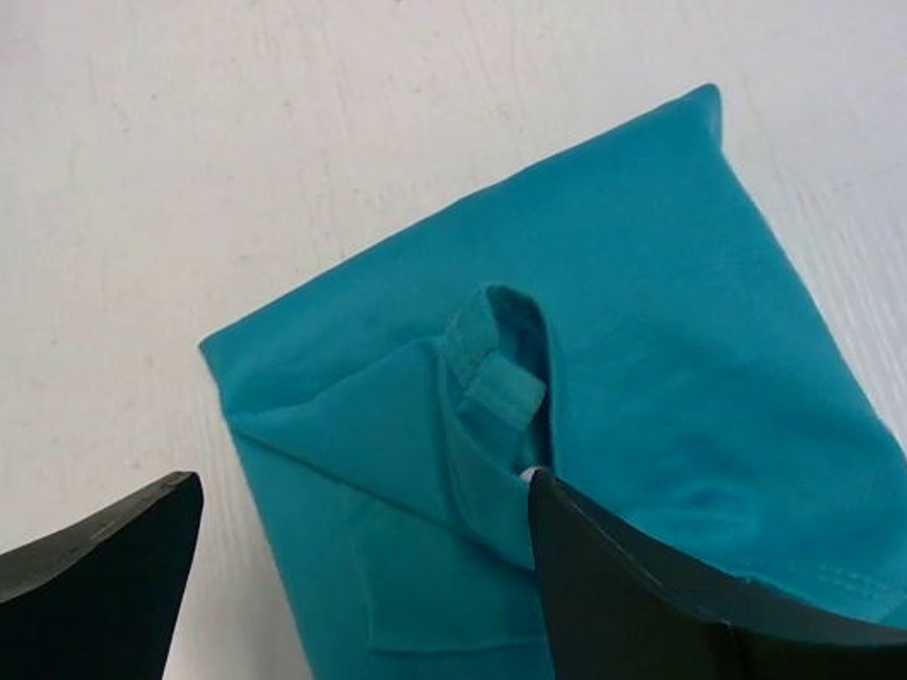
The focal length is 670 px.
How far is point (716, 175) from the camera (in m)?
0.210
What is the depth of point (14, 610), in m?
0.077
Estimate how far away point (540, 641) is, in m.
0.214
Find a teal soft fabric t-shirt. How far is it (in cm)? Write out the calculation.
Location: (602, 320)
Opposite edges: (296, 621), (834, 346)
Apparent span = sqrt((834 - 296)^2 + (621 - 346)^2) = 604 px
Actual span: about 19.0 cm
Depth = focal length * actual span / apparent span = 670 * 19.0 / 604 = 21.1 cm
